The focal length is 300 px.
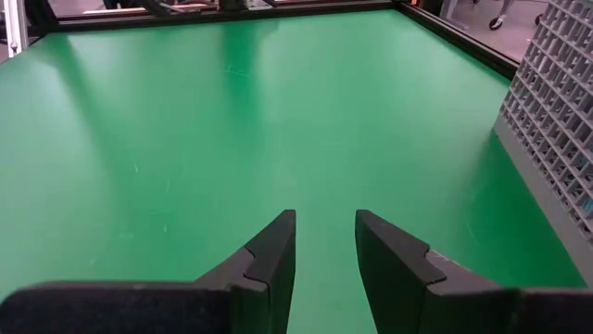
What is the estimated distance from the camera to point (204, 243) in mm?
212

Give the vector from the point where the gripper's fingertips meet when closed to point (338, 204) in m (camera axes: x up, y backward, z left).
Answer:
(-0.010, -0.129, -0.022)

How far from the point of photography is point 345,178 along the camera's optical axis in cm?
26.0

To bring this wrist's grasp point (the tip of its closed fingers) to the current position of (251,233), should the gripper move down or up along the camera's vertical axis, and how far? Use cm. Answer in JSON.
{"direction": "down", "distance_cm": 2.9}

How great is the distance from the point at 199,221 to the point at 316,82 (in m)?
0.25

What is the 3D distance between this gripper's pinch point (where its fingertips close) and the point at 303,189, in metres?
0.14

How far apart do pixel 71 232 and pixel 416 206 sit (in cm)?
26.2

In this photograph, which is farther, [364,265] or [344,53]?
[344,53]

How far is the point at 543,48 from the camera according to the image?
0.789 ft

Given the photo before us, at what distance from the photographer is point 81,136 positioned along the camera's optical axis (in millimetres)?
314

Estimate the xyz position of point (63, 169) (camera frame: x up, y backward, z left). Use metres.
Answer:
(-0.001, -0.274, 0.216)

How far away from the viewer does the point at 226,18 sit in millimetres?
624

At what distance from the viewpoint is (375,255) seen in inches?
3.34

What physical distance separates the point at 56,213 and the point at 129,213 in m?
0.06

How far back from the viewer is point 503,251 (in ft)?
0.67

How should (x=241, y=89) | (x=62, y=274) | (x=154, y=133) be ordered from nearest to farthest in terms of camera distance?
(x=62, y=274) → (x=154, y=133) → (x=241, y=89)

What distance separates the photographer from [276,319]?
63mm

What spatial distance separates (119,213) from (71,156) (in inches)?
4.26

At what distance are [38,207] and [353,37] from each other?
0.50 metres

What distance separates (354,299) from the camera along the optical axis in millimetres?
181

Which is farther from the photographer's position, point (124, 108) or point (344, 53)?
point (344, 53)

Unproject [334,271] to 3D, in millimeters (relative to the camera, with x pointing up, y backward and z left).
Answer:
(-67, -195, -24)

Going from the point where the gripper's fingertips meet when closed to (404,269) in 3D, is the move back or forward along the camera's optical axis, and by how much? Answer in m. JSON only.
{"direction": "back", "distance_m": 0.041}

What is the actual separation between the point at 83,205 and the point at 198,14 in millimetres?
511

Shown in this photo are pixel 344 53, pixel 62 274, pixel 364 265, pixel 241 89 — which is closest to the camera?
pixel 364 265

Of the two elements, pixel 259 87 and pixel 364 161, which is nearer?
pixel 364 161

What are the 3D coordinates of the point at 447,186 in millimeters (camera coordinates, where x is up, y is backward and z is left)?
(-15, -251, -126)
